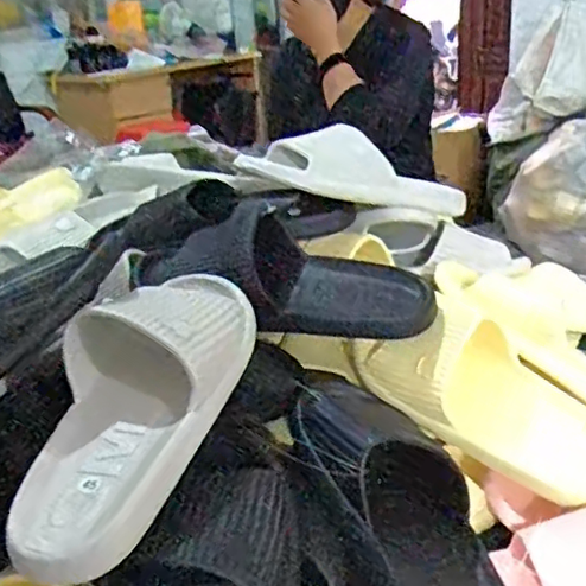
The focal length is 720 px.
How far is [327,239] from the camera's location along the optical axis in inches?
29.14

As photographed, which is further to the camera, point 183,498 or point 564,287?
point 564,287

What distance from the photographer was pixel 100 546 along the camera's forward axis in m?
0.404

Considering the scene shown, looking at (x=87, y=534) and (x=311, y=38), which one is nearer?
(x=87, y=534)

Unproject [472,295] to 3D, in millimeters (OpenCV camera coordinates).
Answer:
(175, 3, 705)

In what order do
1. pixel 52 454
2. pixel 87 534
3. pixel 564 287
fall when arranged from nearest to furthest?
pixel 87 534, pixel 52 454, pixel 564 287

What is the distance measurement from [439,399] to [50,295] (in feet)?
1.014

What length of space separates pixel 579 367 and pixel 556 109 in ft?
7.505

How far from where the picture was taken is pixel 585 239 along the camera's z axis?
7.993ft

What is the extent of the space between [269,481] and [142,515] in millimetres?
99

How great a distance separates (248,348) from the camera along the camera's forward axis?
528mm

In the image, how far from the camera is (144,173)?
1373 millimetres

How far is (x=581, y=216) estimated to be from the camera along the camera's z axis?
243.4cm

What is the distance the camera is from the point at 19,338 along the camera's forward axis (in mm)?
490

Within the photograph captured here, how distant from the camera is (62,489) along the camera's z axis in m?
0.433

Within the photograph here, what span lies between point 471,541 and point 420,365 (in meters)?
0.149

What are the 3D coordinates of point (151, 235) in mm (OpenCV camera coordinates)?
(-143, -58, 727)

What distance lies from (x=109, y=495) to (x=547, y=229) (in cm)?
231.0

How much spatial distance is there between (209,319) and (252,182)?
308mm

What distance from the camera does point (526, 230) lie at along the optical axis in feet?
8.374

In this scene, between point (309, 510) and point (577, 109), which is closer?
point (309, 510)

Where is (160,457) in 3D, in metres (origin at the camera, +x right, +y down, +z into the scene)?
(-0.080, 0.100, 0.435)

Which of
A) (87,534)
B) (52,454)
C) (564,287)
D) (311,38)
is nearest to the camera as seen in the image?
(87,534)
